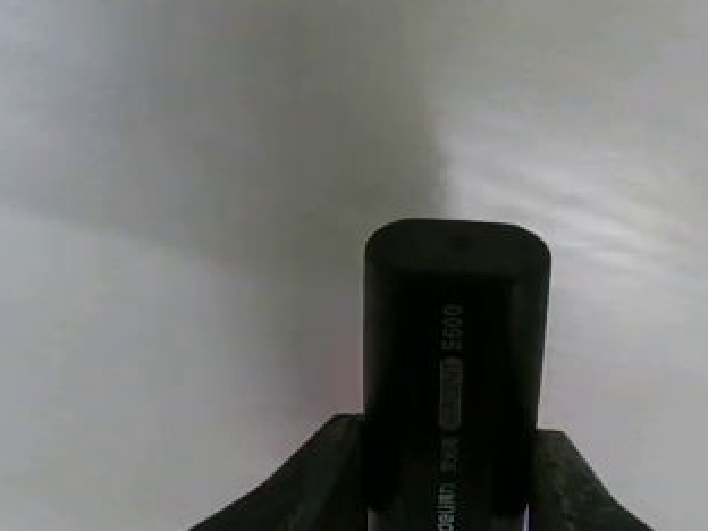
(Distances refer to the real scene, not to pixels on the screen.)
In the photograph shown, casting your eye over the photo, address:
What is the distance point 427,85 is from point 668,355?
95 millimetres

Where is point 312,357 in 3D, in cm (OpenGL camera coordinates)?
(-0.8, -1.9, -18.3)

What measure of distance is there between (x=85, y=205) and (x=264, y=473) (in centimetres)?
7.6

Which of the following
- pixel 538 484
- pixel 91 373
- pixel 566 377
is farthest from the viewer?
pixel 566 377

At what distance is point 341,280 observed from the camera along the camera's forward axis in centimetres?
17.4

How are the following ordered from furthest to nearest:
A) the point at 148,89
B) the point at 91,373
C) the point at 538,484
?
the point at 91,373 → the point at 148,89 → the point at 538,484

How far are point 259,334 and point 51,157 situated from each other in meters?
0.051

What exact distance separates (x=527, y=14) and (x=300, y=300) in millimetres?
67

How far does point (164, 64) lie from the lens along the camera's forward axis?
0.144 m

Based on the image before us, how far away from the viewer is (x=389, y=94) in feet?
0.502

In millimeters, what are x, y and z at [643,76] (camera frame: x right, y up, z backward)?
(53, 35, -159)

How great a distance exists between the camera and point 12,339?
169mm

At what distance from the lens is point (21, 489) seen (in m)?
0.190

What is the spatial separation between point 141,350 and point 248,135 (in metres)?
0.049

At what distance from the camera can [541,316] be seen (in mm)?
124

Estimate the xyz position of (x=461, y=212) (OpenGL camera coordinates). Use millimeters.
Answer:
(21, 10, -169)

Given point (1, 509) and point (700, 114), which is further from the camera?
point (1, 509)

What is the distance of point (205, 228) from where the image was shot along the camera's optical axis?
0.162m

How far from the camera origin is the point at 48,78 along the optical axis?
5.62 inches

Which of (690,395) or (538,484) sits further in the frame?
(690,395)

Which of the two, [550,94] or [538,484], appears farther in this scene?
[550,94]

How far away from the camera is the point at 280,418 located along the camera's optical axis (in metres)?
0.192

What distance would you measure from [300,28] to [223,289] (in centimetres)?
5.1
